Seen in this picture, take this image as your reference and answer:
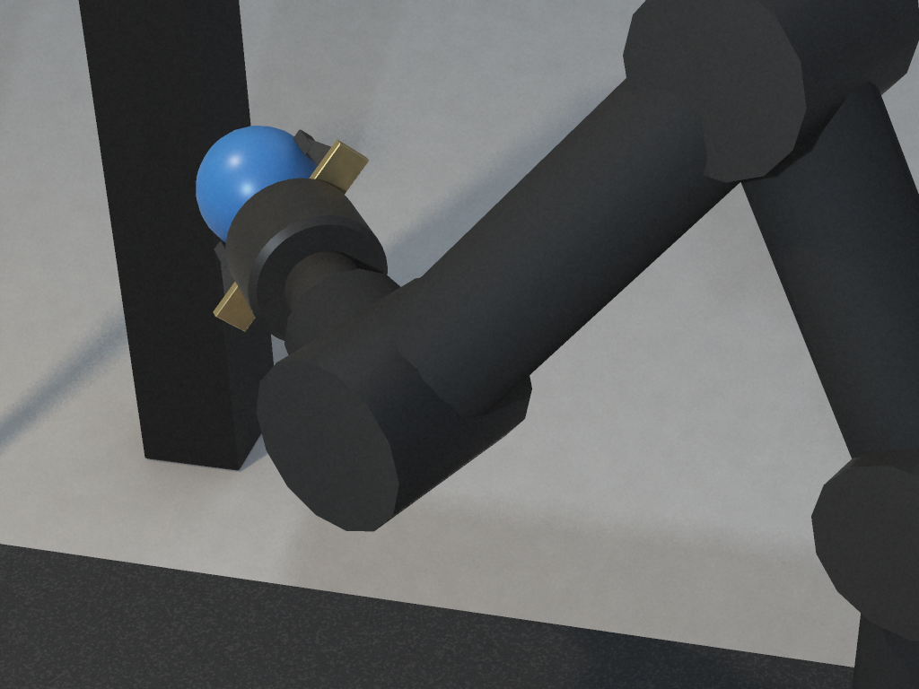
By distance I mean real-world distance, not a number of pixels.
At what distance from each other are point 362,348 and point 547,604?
57.33 inches

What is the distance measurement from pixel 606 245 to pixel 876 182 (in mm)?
114

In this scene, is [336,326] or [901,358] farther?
[336,326]

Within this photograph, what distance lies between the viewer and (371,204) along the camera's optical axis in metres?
3.120

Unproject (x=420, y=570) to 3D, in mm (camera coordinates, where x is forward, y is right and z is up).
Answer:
(2275, -49, -283)

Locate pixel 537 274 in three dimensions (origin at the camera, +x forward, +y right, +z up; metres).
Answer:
(0.775, 0.033, 0.030)

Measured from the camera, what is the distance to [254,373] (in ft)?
8.133

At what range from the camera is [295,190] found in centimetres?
94.6

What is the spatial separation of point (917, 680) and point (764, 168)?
25.3cm

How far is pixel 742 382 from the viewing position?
8.590 feet

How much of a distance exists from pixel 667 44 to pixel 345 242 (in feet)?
0.819

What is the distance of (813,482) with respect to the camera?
2.410 metres

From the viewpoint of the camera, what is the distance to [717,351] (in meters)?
2.692

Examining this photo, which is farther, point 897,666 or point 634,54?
point 897,666

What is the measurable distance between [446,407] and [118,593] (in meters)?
0.345

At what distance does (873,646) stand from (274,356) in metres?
1.942

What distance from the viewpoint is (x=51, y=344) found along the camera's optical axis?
2.757m

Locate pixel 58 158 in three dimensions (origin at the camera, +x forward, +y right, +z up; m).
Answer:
(3.309, -0.730, 0.339)

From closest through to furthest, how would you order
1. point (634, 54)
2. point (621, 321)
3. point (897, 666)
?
point (634, 54) → point (897, 666) → point (621, 321)

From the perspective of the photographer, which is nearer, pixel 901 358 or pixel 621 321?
pixel 901 358

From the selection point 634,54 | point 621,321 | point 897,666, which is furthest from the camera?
point 621,321

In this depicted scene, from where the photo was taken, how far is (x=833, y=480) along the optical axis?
78.0 centimetres

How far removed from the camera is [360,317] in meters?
0.831
